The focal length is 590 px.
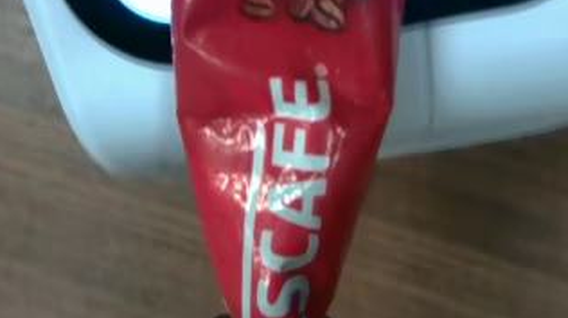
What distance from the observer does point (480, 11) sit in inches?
2.73

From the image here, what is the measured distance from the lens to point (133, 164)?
0.089 m

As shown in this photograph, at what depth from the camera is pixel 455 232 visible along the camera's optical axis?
0.451 feet

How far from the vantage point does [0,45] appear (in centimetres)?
14.8

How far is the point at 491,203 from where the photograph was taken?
0.445 ft

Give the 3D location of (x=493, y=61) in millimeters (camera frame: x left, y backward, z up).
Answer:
(-26, -73, 12)

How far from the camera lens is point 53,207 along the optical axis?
152 mm

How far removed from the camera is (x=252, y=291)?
0.243 feet

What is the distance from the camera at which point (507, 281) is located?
0.137 meters

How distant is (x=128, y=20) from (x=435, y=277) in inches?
3.84

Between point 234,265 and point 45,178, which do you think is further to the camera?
point 45,178

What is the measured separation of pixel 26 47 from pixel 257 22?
104 mm

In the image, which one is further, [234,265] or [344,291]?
[344,291]

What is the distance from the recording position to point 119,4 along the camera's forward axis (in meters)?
0.074

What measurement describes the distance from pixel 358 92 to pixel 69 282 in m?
0.116

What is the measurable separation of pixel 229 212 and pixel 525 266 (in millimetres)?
91

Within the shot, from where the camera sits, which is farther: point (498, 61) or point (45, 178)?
point (45, 178)

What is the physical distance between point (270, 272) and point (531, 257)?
0.087 metres

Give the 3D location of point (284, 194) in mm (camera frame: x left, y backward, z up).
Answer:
(0, -69, -4)

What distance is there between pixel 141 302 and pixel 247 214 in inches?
3.62

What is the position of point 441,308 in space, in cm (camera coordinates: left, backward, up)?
(-3.7, -14.0, -3.5)
